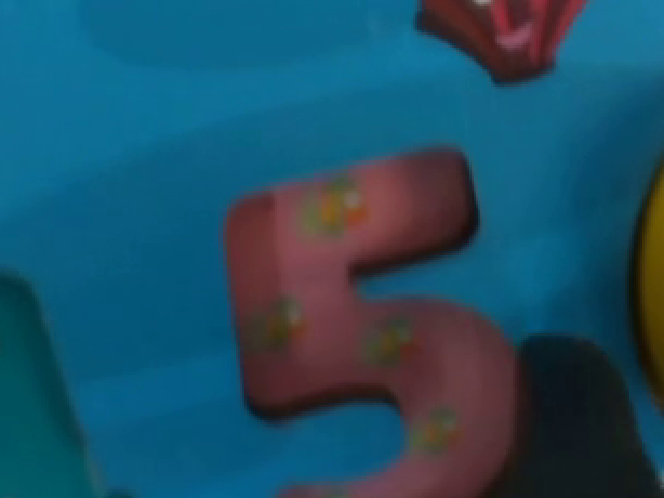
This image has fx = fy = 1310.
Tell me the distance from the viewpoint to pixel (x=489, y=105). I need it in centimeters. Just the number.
11.4
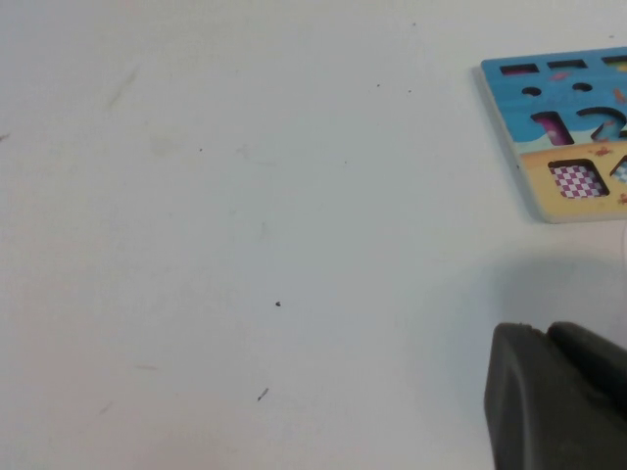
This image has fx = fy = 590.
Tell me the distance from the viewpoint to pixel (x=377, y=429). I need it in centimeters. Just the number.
23.9
